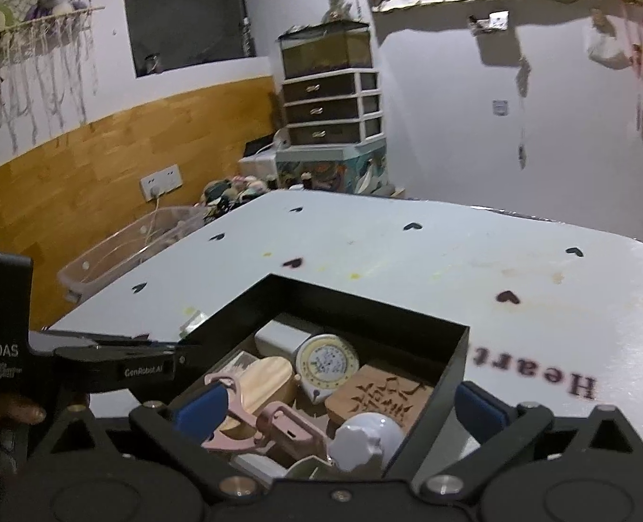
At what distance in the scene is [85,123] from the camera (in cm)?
91.5

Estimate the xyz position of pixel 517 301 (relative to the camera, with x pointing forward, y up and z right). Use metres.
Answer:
(0.342, -0.040, 0.214)

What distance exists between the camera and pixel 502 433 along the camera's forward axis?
0.214 feet

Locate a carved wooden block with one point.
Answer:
(379, 395)

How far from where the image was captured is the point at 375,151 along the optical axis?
1.32 meters

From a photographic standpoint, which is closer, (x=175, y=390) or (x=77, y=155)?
(x=175, y=390)

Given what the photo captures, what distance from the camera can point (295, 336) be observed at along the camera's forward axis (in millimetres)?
311

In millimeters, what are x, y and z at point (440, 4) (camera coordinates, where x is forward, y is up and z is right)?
(950, 924, 393)

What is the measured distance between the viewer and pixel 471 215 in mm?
550

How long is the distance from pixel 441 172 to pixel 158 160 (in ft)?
3.50

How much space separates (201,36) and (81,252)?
1013 mm

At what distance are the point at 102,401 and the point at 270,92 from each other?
154.7 centimetres

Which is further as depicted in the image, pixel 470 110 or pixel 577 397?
pixel 470 110

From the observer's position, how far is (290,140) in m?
1.37

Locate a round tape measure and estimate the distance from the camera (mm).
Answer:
(327, 361), 277 mm

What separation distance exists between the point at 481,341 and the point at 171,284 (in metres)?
0.44

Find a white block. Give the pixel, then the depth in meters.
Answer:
(281,340), 0.308 meters

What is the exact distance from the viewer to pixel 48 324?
89.4cm

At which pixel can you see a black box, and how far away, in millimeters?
(375, 310), 274 millimeters

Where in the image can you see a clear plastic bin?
(123, 257)

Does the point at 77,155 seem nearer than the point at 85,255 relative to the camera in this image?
No

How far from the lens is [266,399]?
0.25 meters
